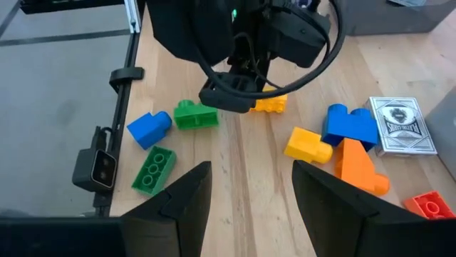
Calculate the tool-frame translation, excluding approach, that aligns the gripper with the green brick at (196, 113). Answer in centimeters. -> 5.8 centimeters left and 3.9 centimeters down
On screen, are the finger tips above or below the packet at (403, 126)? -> below
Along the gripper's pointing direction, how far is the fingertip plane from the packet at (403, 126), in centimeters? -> 20.2 centimeters
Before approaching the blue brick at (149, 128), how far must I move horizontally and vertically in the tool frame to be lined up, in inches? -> 4.9 inches left and 2.2 inches down
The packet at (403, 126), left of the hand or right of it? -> right
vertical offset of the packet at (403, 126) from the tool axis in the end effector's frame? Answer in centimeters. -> 5.1 centimeters down
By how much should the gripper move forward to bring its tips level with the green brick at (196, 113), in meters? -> 0.222 meters
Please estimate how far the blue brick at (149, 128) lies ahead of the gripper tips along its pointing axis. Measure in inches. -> 8.2 inches
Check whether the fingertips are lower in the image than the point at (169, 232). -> no
